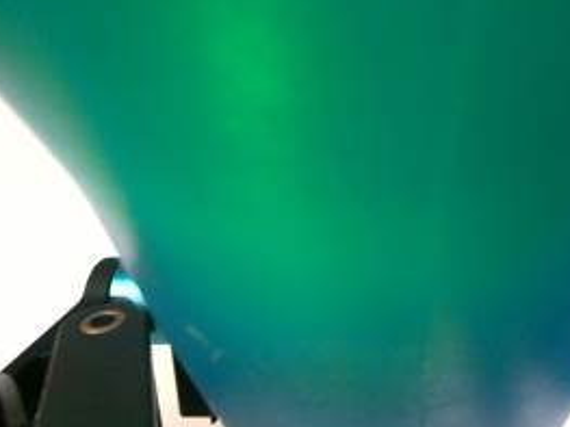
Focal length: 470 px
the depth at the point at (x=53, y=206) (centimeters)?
Around 22.9 cm.
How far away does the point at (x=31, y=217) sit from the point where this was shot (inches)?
Close to 8.9 in.
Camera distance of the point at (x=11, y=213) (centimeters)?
It's about 23.1 cm away.
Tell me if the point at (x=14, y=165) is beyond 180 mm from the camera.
Yes.
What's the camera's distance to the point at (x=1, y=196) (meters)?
0.240 m.
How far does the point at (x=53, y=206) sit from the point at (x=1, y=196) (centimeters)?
Roughly 3.2 cm in a straight line.
